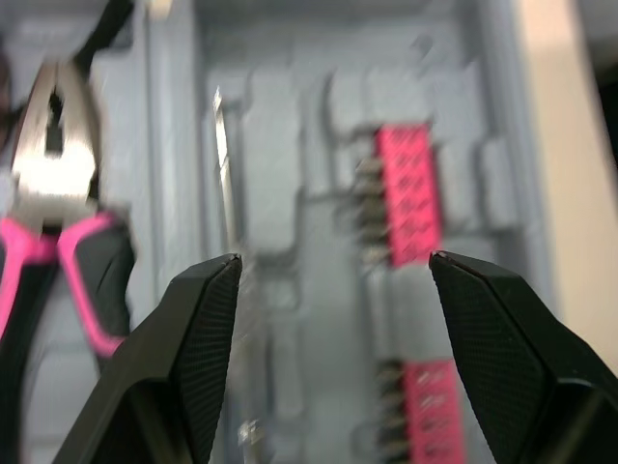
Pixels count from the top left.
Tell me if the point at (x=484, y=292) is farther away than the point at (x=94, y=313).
no

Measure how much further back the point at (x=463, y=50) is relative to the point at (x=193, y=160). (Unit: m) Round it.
approx. 0.02 m

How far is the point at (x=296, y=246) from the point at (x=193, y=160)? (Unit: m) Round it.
approx. 0.05 m

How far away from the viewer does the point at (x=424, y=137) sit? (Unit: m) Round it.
approx. 0.13 m

